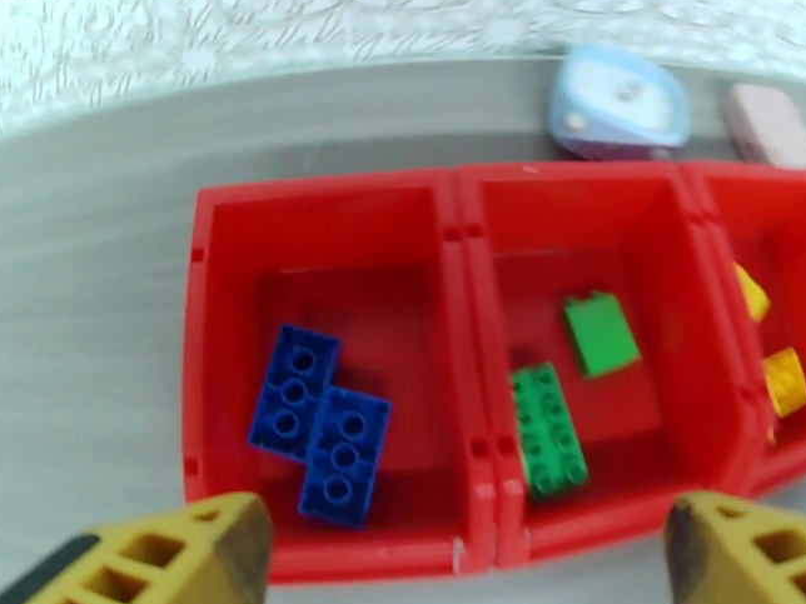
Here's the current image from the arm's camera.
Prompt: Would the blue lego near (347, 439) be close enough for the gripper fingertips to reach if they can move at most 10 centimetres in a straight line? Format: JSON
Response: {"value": false}

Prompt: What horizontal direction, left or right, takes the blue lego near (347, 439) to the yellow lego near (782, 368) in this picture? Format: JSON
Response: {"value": "right"}

